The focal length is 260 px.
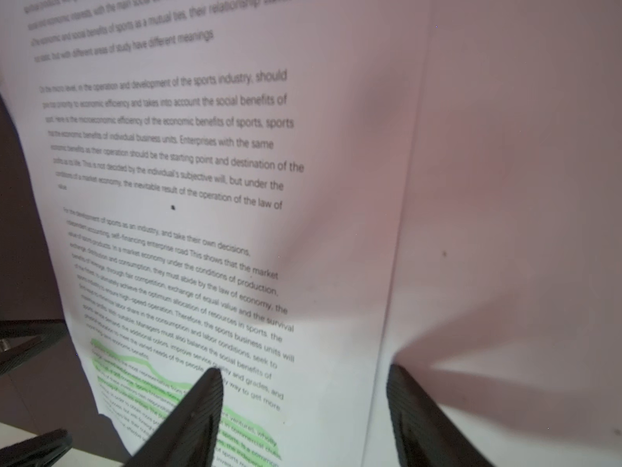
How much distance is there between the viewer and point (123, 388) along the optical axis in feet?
0.59

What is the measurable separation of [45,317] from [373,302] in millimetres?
265

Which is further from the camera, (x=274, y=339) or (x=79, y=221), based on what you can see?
(x=79, y=221)

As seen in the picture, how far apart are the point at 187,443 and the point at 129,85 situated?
12.0 cm

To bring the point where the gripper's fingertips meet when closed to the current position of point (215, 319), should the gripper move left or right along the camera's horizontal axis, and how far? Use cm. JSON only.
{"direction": "left", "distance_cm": 4.2}

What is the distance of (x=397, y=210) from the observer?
8.0 cm

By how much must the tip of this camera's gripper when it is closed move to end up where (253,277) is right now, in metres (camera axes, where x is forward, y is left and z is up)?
(0.014, 0.020, 0.033)

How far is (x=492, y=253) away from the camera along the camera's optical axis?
74 millimetres

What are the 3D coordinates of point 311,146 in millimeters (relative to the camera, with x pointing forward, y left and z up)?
(84, 0, 26)

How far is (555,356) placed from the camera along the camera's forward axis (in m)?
0.07

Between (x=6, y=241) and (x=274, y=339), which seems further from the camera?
(x=6, y=241)

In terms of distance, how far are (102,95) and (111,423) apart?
9.28 inches

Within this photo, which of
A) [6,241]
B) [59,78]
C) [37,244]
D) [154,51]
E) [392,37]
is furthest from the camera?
[6,241]

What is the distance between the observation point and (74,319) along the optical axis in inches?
7.15

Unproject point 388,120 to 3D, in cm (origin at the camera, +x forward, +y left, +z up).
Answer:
(7.4, -2.1, 3.0)

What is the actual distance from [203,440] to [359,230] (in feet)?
0.25

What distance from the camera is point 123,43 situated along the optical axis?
0.10 meters

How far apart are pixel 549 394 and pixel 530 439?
1.8 cm

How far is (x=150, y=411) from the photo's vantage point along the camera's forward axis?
175 millimetres

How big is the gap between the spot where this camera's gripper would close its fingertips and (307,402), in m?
0.03

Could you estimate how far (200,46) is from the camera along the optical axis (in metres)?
0.09

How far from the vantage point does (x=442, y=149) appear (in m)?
0.07

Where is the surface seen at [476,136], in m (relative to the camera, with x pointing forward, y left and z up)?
(0.068, -0.042, 0.023)

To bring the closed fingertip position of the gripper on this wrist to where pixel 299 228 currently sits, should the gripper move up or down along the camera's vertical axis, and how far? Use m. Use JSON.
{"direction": "up", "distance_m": 0.052}

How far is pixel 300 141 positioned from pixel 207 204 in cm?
4.7

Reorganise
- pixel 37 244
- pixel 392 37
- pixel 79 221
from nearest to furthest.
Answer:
pixel 392 37 → pixel 79 221 → pixel 37 244

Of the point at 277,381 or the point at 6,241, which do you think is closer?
the point at 277,381
